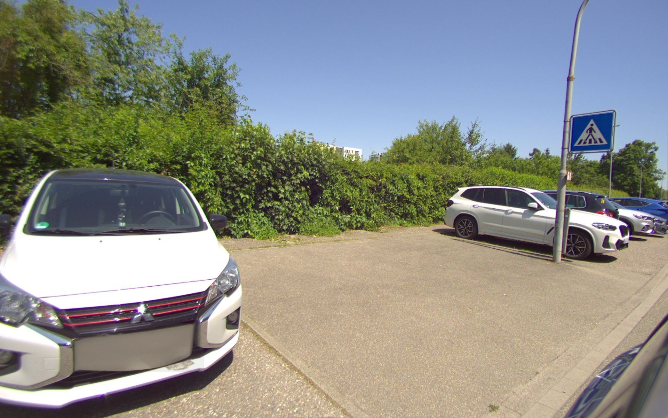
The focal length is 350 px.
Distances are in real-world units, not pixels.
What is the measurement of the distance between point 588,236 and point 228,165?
860 centimetres

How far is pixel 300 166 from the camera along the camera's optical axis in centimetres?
936

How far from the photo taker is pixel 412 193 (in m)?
12.6

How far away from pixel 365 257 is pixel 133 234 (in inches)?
191

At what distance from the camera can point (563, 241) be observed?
776 cm

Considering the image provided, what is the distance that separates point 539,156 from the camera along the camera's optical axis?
86.8 feet

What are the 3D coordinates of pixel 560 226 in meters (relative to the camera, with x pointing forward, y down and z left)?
(7.78, 0.47, -5.20)

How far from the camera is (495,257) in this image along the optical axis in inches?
308

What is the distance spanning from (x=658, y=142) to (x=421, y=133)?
8971 cm

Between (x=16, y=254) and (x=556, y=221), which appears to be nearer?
(x=16, y=254)

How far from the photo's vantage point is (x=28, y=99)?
8.37m

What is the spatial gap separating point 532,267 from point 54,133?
9.57 metres

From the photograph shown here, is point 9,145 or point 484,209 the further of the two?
point 484,209

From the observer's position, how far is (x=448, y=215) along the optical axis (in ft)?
36.8

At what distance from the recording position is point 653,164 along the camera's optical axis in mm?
75910

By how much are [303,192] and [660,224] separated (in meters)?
13.7

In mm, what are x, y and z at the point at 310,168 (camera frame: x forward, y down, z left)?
(9630, -992, 543)

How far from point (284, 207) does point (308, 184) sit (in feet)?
5.02

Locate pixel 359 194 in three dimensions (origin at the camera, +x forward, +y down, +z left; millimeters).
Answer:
(10520, -296, -919)

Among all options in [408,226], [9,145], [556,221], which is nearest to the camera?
[9,145]

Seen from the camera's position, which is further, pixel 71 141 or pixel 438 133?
pixel 438 133

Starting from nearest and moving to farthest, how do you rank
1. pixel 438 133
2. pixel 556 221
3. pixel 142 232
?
pixel 142 232 → pixel 556 221 → pixel 438 133

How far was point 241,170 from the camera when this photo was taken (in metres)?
8.17
